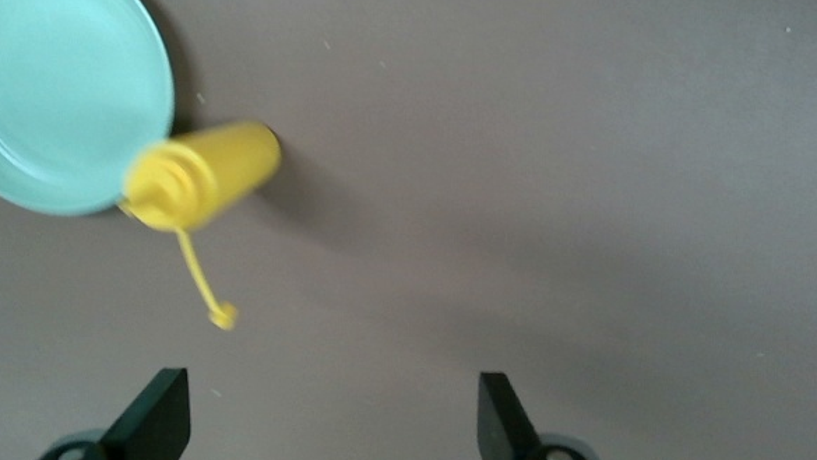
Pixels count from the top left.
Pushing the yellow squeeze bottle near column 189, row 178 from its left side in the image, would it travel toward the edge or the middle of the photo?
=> The middle.
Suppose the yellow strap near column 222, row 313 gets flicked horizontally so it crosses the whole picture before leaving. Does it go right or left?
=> Right.
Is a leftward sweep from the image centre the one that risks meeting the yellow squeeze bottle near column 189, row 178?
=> Yes.
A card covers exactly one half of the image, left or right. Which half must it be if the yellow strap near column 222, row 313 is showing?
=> Right.
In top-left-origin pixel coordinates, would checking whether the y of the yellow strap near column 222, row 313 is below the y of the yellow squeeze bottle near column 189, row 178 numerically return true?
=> No.
